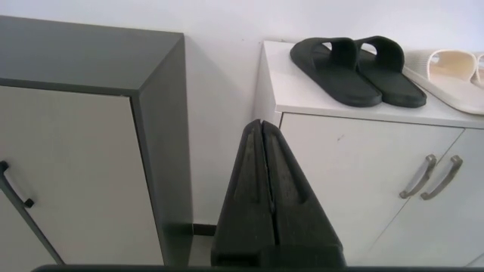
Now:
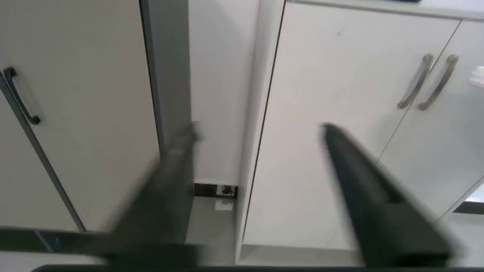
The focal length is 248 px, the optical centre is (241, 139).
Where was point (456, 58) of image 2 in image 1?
[460, 158]
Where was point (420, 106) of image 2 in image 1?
[422, 196]
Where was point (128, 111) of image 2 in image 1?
[123, 196]
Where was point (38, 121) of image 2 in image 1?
[31, 204]
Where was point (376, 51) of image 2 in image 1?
[377, 153]
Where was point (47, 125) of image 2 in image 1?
[40, 205]
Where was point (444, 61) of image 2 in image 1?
[448, 160]
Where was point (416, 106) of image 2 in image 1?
[418, 196]
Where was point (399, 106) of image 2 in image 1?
[402, 195]
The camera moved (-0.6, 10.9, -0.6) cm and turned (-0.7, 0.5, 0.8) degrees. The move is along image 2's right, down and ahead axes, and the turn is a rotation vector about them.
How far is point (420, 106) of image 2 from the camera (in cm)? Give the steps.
Match in image 1: (422, 196)
Lens distortion: small
Without the rotation = (422, 196) rotated by (0.7, -0.5, -0.8) degrees = (419, 190)
Disparity in y = 190 - 106 = 84 px
Pixels from centre = 190 - 139 = 51 px
Depth = (focal length × move down - pixels from centre × move ahead) / disparity = (248 × 10.9 - 51 × (-0.6)) / 84 = (2703.2 - (-30.6)) / 84 = 2733.8 / 84 = 32.5 cm
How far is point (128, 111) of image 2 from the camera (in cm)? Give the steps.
Match in image 1: (123, 196)
Lens distortion: small
Without the rotation = (123, 196) rotated by (0.7, -0.5, -0.8) degrees = (121, 195)
Disparity in y = 195 - 111 = 84 px
Pixels from centre = 195 - 139 = 56 px
Depth = (focal length × move down - pixels from centre × move ahead) / disparity = (248 × 10.9 - 56 × (-0.6)) / 84 = (2703.2 - (-33.6)) / 84 = 2736.8 / 84 = 32.6 cm
